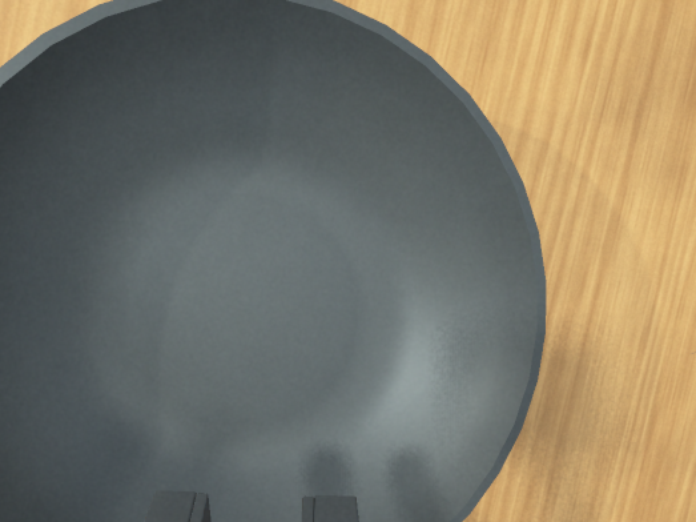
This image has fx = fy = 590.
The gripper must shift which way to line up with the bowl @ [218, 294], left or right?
left
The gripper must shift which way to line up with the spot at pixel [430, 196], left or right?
right
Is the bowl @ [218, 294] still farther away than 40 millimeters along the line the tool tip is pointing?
Yep
